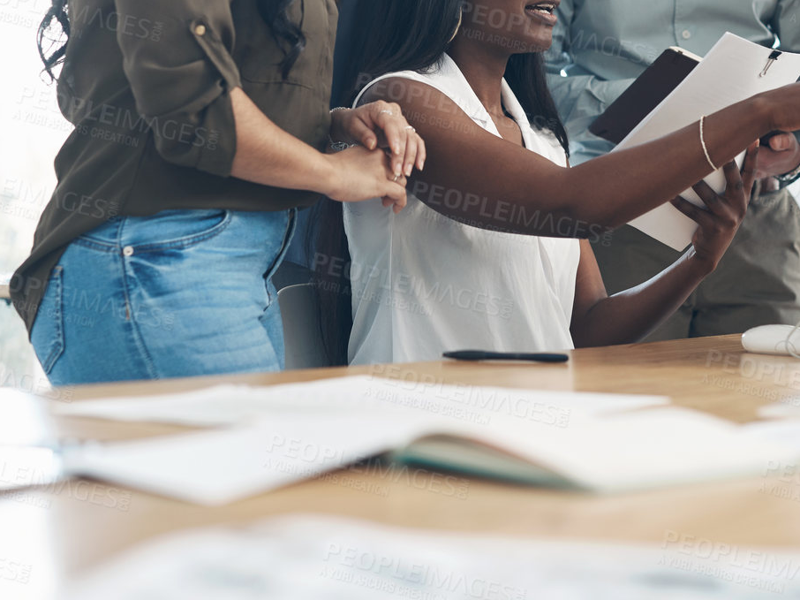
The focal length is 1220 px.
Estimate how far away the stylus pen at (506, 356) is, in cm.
130.1
